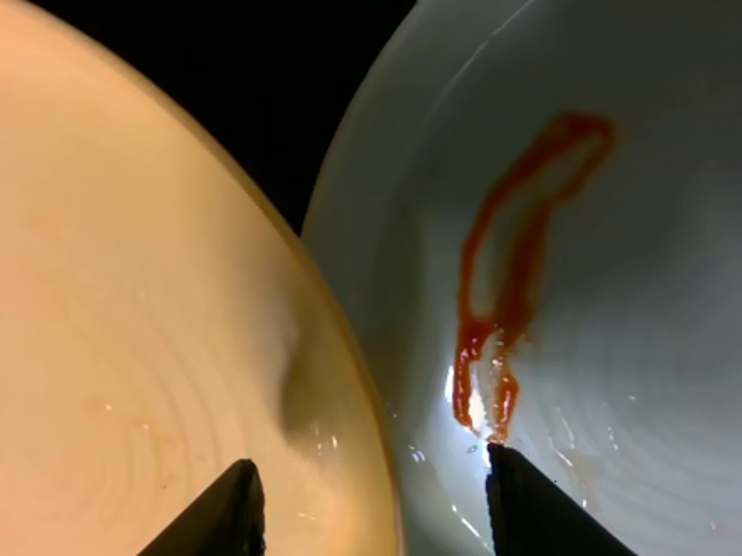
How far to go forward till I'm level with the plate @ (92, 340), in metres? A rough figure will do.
0.02 m
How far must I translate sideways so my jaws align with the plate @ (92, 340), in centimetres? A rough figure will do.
Left: 5 cm
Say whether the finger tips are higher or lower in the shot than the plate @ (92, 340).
Lower
